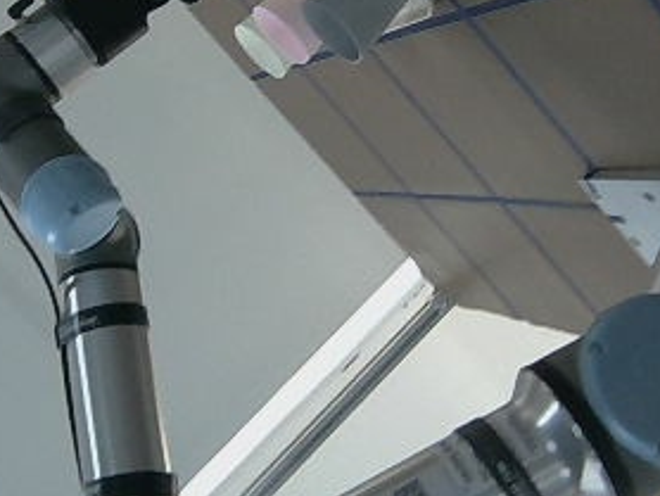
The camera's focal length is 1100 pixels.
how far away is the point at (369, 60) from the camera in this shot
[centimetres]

Approximately 123.1cm.

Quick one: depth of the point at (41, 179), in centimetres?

Approximately 85.4cm.

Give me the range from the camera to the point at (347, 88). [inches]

Approximately 53.3in.

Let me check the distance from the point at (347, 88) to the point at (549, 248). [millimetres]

Approximately 309mm.

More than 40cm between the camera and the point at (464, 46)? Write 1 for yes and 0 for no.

1

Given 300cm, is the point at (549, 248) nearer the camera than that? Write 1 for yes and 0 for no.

1

